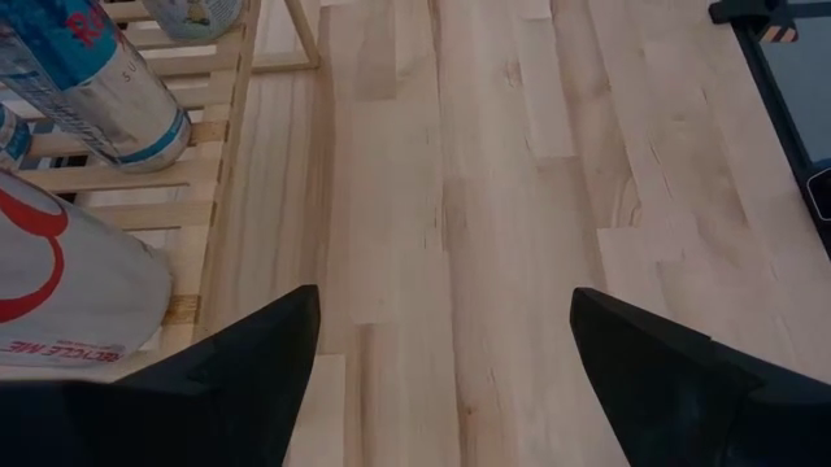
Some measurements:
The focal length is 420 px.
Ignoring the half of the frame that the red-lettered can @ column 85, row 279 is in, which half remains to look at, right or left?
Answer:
Right
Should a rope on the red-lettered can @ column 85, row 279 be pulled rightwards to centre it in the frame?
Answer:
Yes
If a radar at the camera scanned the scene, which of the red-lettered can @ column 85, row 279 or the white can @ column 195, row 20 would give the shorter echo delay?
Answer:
The red-lettered can
